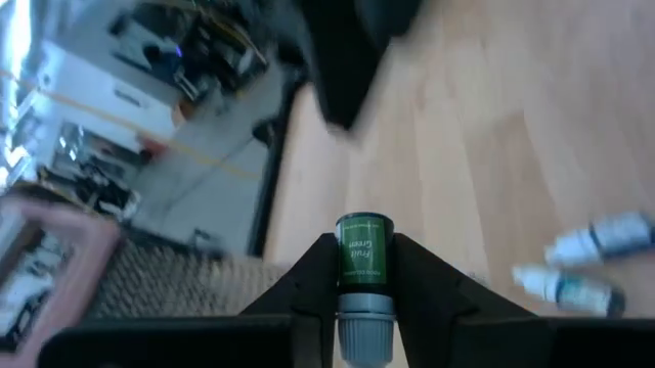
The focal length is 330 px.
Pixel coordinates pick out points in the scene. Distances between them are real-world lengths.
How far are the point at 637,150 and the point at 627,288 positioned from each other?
79 mm

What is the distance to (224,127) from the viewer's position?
423.3cm

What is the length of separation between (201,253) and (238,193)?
275.3 cm

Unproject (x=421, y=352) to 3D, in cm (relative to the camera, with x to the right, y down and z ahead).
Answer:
(2.0, 3.7, 7.4)

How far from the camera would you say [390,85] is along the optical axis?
0.404 meters

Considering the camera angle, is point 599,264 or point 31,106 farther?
point 31,106

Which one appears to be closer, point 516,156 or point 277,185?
point 516,156

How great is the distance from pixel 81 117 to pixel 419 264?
554.2cm

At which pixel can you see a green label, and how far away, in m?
(362,250), 0.092 m

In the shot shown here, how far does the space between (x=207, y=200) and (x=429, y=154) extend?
11.435 feet

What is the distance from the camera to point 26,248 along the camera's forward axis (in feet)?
0.767

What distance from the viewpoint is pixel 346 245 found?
95 millimetres

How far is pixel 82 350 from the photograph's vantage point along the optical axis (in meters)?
0.036

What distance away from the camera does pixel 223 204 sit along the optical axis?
310.4 centimetres

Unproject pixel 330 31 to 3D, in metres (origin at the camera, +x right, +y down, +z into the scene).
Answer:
(0.000, -0.063, 0.132)

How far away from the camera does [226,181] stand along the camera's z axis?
3346 millimetres

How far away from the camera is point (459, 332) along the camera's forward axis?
0.184 feet
